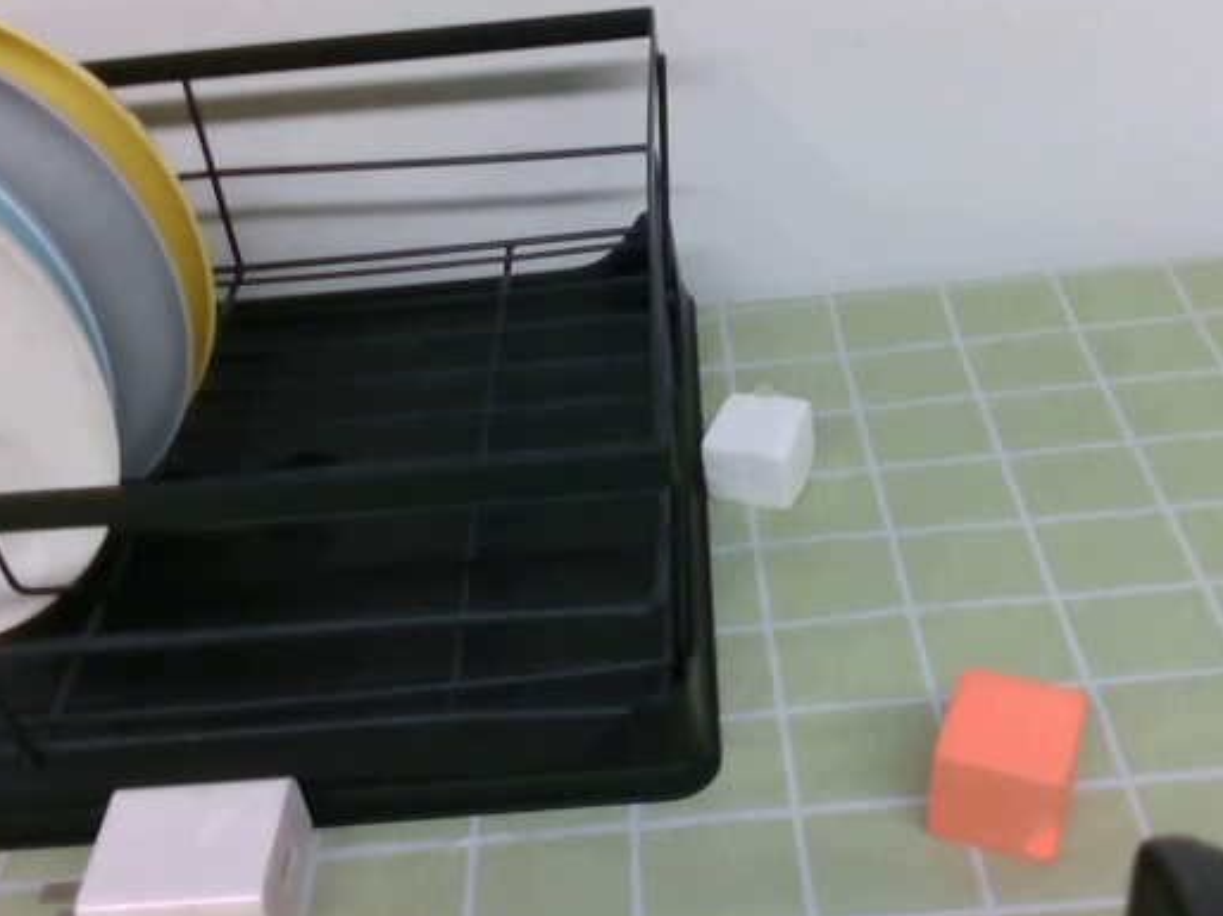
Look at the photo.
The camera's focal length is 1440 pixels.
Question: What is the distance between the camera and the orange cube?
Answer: roughly 17 inches

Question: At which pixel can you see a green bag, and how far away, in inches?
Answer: green bag not visible

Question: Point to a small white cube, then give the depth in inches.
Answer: (x=755, y=450), 22 inches

